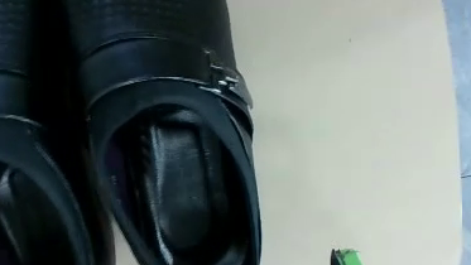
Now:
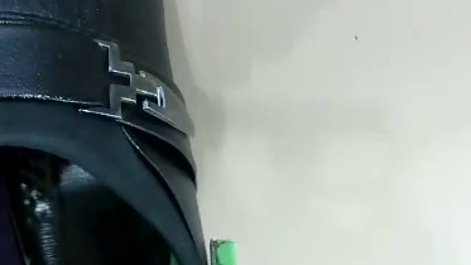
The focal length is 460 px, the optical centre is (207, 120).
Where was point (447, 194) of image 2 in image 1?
[414, 141]
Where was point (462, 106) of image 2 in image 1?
[418, 80]
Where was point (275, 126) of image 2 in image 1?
[300, 100]
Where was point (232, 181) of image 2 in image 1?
[273, 139]
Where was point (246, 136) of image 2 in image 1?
[282, 108]
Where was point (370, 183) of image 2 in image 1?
[362, 135]
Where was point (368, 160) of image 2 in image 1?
[360, 120]
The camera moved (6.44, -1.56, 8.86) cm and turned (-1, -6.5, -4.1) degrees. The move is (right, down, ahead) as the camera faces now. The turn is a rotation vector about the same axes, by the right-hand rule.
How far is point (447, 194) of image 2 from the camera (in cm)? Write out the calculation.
In image 1: (414, 141)
Lens distortion: too large to triangulate
Estimated depth ~ 20.5 cm
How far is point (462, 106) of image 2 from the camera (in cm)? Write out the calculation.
In image 1: (418, 80)
Lens distortion: too large to triangulate
Estimated depth ~ 19.4 cm
